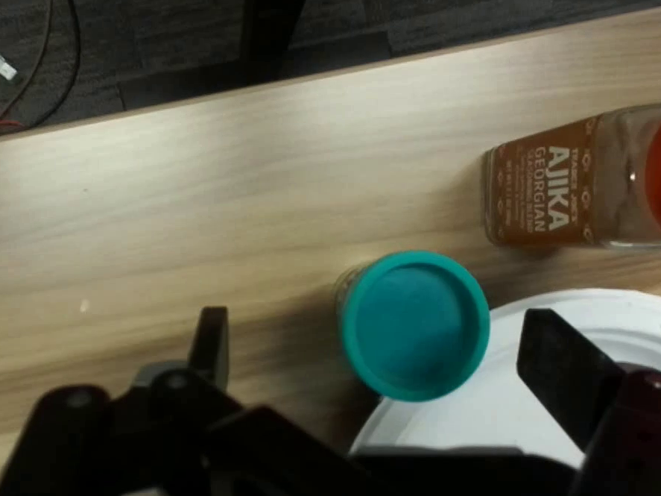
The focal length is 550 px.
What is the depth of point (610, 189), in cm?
16.8
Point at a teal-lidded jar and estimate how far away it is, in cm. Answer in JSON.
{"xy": [419, 326], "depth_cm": 18.6}
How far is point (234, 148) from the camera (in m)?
0.229
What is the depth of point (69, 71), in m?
1.293
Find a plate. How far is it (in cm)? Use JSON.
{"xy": [636, 312], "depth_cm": 22.3}
